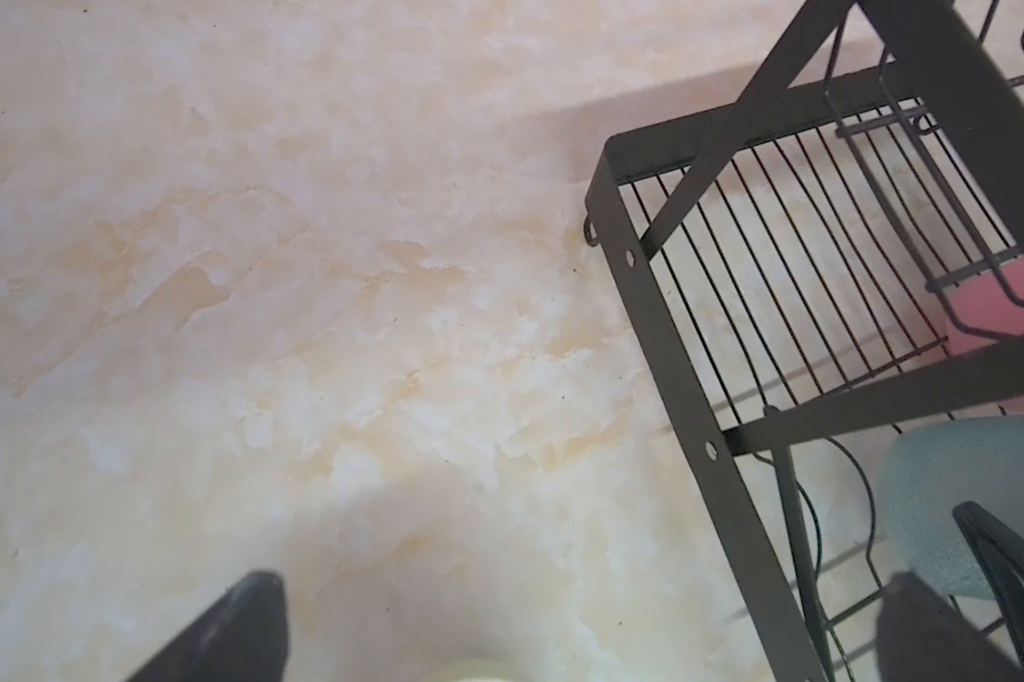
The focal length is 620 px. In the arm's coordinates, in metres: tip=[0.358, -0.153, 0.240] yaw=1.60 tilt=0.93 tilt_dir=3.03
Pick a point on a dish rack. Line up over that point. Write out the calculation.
Dish rack: at (742, 226)
Where the gripper would land: (481, 590)
Gap right in the image ≈ 0.157 m
Gap up in the image ≈ 0.196 m
Image right, in the arm's axes = (cos(yaw), sin(yaw)) = (cos(1.60), sin(1.60)) = (-0.029, 1.000)
Image up, in the arm's axes = (-sin(yaw), cos(yaw)) = (-1.000, -0.029)
Move = gap right × image right + gap up × image up = 0.157 × (-0.029, 1.000) + 0.196 × (-1.000, -0.029) = (-0.201, 0.151) m
New position = tip + move = (0.358, -0.153) + (-0.201, 0.151) = (0.157, -0.002) m
Distance to move = √((-0.201)² + 0.151²) = 0.251 m
Lined up before the move (within 0.02 m)? 0.251 ≥ 0.02, so no
